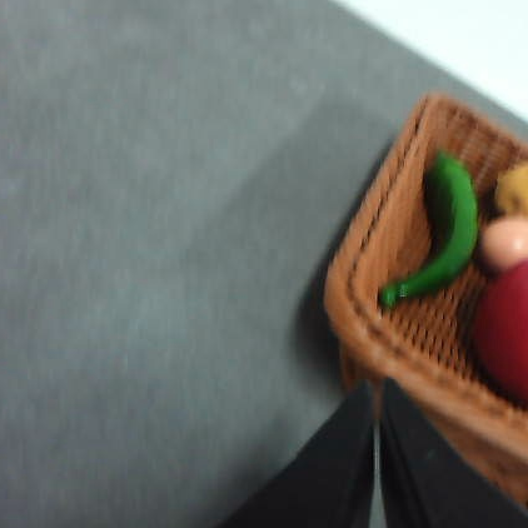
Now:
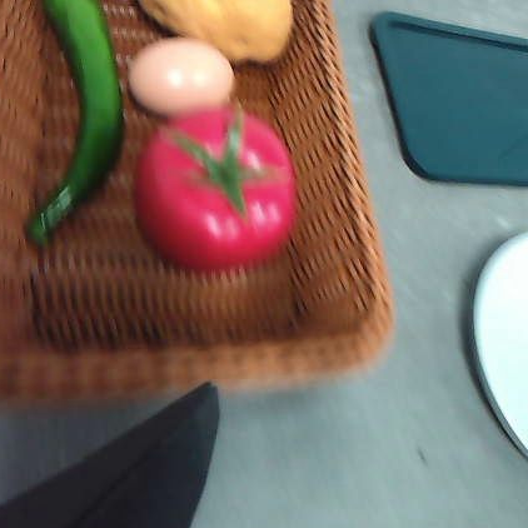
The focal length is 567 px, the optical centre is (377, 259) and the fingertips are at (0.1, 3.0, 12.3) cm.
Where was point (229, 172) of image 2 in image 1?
out of view
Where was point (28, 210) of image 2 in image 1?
[385, 281]
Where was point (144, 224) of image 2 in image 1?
[468, 334]
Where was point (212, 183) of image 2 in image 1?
out of view
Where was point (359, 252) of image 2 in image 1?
out of view
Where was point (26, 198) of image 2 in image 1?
[386, 273]
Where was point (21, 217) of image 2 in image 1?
[381, 281]
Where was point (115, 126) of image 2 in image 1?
[466, 259]
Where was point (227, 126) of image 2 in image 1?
out of view
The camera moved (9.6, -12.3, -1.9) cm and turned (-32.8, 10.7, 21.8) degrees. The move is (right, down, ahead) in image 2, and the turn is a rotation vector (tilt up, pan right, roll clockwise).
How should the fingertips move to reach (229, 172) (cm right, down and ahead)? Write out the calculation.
Match in image 1: out of view, so can't triangulate
Depth ≈ 27.0 cm
Right of the camera = (x - centre x) × depth / focal length = (229 - 377) × 27.0 / 567 = -7.0 cm
Down from the camera = (y - centre y) × depth / focal length = (172 - 259) × 27.0 / 567 = -4.1 cm
Offset = (right, down, depth) - fingertips = (-7.0, -4.1, 27.0) - (0.1, 3.0, 12.3) = (-7.1, -7.1, 14.7) cm
Between the fingers? no
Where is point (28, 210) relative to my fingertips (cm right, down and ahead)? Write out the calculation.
Match in image 1: (385, 281)
Lens distortion: small
Without the rotation = (385, 281) rotated by (32.8, -10.7, -21.8) degrees = (209, -53)
Shift in y = -53 - 210 = -263 px
Pixels from centre = -53 - 259 = -312 px
Depth = (focal length × move down - pixels from centre × move ahead) / shift = (567 × (-12.3) - (-312) × (-1.9)) / (-263) = (-6974.1 - 592.8) / (-263) = -7566.9 / (-263) = 28.8 cm
Right of the camera ≈ -17.6 cm
Down from the camera ≈ -2.5 cm
Offset = (right, down, depth) - fingertips = (-17.6, -2.5, 28.8) - (0.1, 3.0, 12.3) = (-17.7, -5.5, 16.5) cm
Between the fingers? no
